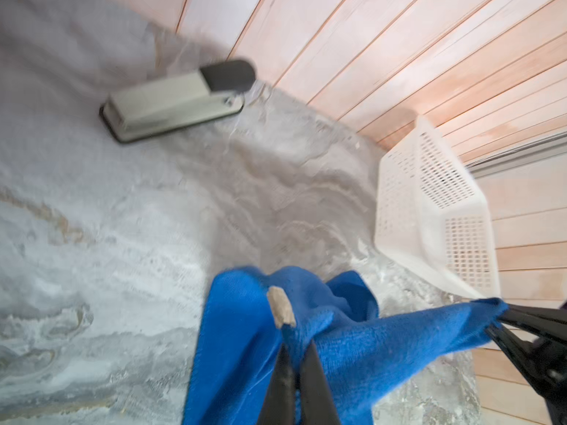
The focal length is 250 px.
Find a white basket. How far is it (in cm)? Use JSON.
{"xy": [432, 213], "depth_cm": 63.2}
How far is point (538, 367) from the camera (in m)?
0.219
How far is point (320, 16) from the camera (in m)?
0.291
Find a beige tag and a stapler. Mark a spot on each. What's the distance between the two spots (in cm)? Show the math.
Beige tag: pixel (280, 309), depth: about 9.4 cm
Stapler: pixel (174, 104), depth: about 22.7 cm
Difference in the image plane: about 16.6 cm
Depth difference = 22.7 - 9.4 = 13.3 cm
Straight-line distance = sqrt(difference in the image plane^2 + depth difference^2) = sqrt(16.6^2 + 13.3^2) = 21.3 cm
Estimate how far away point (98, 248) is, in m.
0.205
